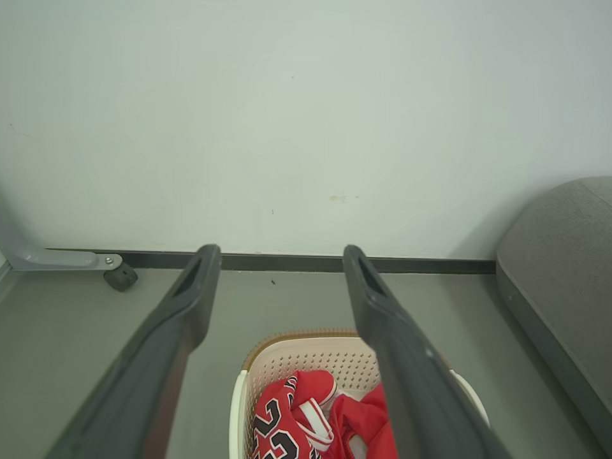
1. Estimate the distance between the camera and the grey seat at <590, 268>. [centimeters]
51.1
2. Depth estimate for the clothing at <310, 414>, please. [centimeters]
40.9
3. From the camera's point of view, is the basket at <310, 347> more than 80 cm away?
No.
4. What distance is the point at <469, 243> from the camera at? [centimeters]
74.8
